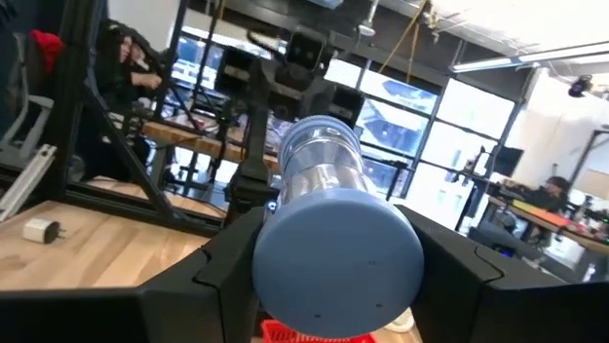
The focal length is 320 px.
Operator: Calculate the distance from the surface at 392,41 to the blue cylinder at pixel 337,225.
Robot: 15.1 feet
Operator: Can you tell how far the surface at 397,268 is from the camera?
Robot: 0.3 feet
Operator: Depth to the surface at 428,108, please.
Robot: 14.9 feet
